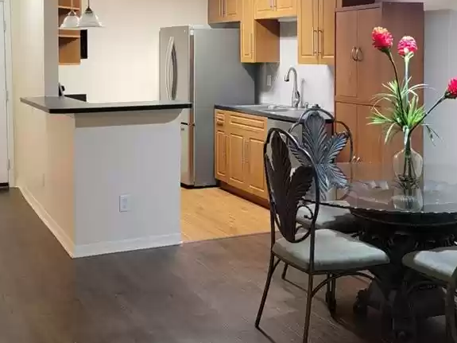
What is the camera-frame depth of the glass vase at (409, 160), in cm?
335.7
